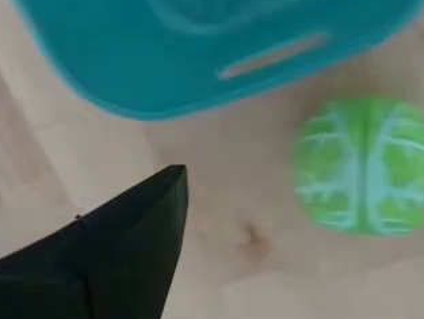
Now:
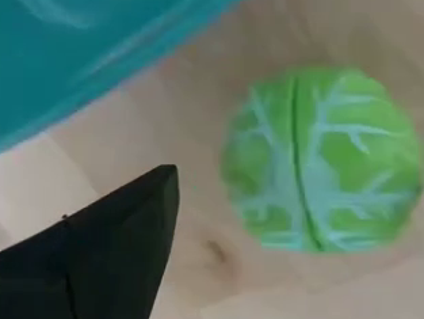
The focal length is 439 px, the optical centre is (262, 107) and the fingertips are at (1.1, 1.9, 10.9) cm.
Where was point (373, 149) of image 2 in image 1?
[416, 160]
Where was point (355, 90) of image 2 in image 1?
[408, 115]
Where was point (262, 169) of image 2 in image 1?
[333, 163]
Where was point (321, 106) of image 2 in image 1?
[386, 123]
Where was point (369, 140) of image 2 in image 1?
[414, 152]
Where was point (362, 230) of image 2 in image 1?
[400, 219]
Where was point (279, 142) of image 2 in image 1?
[351, 144]
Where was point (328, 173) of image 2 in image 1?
[384, 171]
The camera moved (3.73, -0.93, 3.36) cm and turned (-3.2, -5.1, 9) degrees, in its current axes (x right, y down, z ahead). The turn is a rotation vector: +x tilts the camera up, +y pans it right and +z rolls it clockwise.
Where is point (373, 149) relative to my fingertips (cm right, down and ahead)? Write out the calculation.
Match in image 1: (416, 160)
Lens distortion: small
Corrected for the turn = (416, 160) rotated by (3.2, 5.1, -9) degrees = (465, 108)
Shift in x = 465 - 373 = 92 px
Pixels from centre = 465 - 262 = 203 px
Depth = (focal length * move right - pixels from centre * move ahead) / shift = (439 * 3.73 - 203 * 3.36) / 92 = (1637.47 - 682.08) / 92 = 955.39 / 92 = 10.4 cm
Right of the camera = (x - centre x) * depth / focal length = (373 - 262) * 10.4 / 439 = 2.6 cm
Down from the camera = (y - centre y) * depth / focal length = (149 - 107) * 10.4 / 439 = 1.0 cm
From the fingertips = (right, down, depth) - fingertips = (2.6, 1.0, 10.4) - (1.1, 1.9, 10.9) = (1.5, -0.9, -0.5) cm
Would closing now pinch that exact spot? yes
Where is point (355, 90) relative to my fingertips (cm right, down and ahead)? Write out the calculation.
Match in image 1: (408, 115)
Lens distortion: small
Corrected for the turn = (408, 115) rotated by (3.2, 5.1, -9) degrees = (451, 63)
Shift in x = 451 - 355 = 96 px
Pixels from centre = 451 - 262 = 189 px
Depth = (focal length * move right - pixels from centre * move ahead) / shift = (439 * 3.73 - 189 * 3.36) / 96 = (1637.47 - 635.04) / 96 = 1002.43 / 96 = 10.4 cm
Right of the camera = (x - centre x) * depth / focal length = (355 - 262) * 10.4 / 439 = 2.2 cm
Down from the camera = (y - centre y) * depth / focal length = (90 - 107) * 10.4 / 439 = -0.4 cm
From the fingertips = (right, down, depth) - fingertips = (2.2, -0.4, 10.4) - (1.1, 1.9, 10.9) = (1.1, -2.3, -0.5) cm
Would closing now pinch that exact spot? no
